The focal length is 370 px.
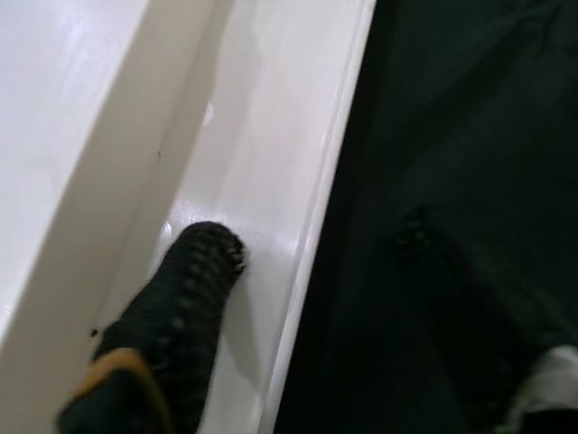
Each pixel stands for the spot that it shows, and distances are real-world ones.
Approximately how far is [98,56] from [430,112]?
10.3 cm

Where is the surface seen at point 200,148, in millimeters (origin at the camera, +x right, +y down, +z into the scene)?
(-28, -20, 117)

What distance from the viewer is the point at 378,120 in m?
0.130

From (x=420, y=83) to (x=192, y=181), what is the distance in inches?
3.43

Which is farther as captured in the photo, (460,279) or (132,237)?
(132,237)

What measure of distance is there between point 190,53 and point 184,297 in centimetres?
9.2

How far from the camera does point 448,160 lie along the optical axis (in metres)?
0.118

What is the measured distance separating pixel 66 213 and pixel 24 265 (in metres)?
0.013

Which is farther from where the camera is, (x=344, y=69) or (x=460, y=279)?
(x=344, y=69)

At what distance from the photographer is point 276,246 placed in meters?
0.102

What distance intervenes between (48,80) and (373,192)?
0.098m

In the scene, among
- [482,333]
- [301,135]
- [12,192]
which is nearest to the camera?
[482,333]

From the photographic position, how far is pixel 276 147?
0.381 feet

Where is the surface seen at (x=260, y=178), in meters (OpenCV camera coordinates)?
(-0.009, -0.010, 0.112)

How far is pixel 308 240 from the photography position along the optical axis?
0.101 metres

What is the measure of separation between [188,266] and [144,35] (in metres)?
0.069

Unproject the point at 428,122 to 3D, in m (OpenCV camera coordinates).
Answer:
(0.048, -0.030, 0.125)

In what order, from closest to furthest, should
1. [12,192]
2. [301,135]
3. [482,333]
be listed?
[482,333] < [12,192] < [301,135]

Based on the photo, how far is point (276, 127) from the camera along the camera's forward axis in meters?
0.119

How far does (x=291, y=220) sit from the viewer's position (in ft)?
0.345

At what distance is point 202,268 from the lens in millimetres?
73

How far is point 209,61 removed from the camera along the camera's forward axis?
12.7cm

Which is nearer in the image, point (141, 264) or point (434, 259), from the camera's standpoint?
point (434, 259)
